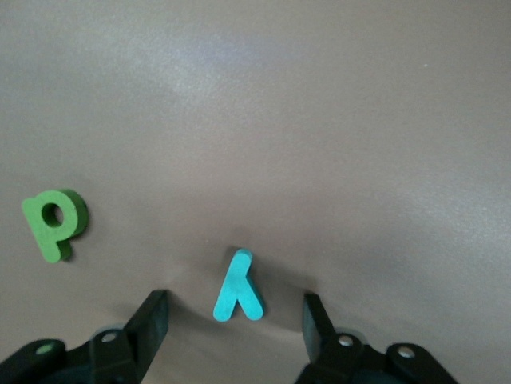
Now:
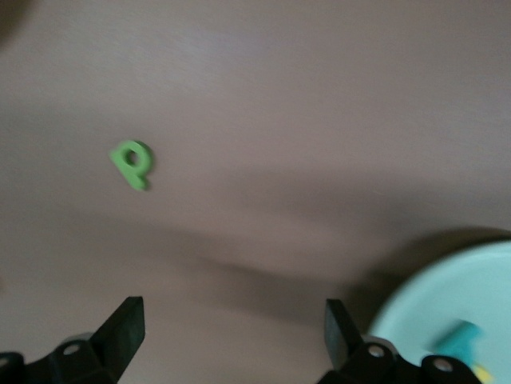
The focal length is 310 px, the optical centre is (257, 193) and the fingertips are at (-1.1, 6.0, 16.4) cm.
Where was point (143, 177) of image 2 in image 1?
[64, 244]
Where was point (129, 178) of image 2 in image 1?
[44, 244]
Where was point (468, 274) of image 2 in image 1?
out of view
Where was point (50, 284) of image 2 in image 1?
out of view
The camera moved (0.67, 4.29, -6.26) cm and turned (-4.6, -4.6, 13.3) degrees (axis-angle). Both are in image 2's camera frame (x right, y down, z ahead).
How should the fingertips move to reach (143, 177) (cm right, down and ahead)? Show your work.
In image 1: (64, 244)
Lens distortion: small
With the camera's turn undone = (64, 244) rotated by (4.6, 4.6, -13.3) degrees = (112, 255)
Shift in y = 255 - 177 = 78 px
Pixels from centre = 255 - 193 = 62 px
Depth = (focal length * move down - pixels from centre * move ahead) / shift = (310 * 4.29 - 62 * (-6.26)) / 78 = (1329.9 - (-388.12)) / 78 = 1718.02 / 78 = 22.0 cm
Right of the camera = (x - centre x) * depth / focal length = (143 - 257) * 22.0 / 310 = -8.1 cm
Down from the camera = (y - centre y) * depth / focal length = (177 - 193) * 22.0 / 310 = -1.1 cm
Offset = (right, down, depth) - fingertips = (-8.1, -1.1, 22.0) - (-1.1, 6.0, 16.4) = (-7.0, -7.1, 5.6) cm
Is that point where the fingertips would close? no
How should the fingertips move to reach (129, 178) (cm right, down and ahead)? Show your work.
In image 1: (44, 244)
Lens distortion: small
With the camera's turn undone = (44, 244) rotated by (4.6, 4.6, -13.3) degrees = (95, 259)
Shift in y = 259 - 178 = 81 px
Pixels from centre = 259 - 193 = 66 px
Depth = (focal length * move down - pixels from centre * move ahead) / shift = (310 * 4.29 - 66 * (-6.26)) / 81 = (1329.9 - (-413.16)) / 81 = 1743.06 / 81 = 21.5 cm
Right of the camera = (x - centre x) * depth / focal length = (129 - 257) * 21.5 / 310 = -8.9 cm
Down from the camera = (y - centre y) * depth / focal length = (178 - 193) * 21.5 / 310 = -1.0 cm
Offset = (right, down, depth) - fingertips = (-8.9, -1.0, 21.5) - (-1.1, 6.0, 16.4) = (-7.8, -7.0, 5.1) cm
Is that point where the fingertips would close? no
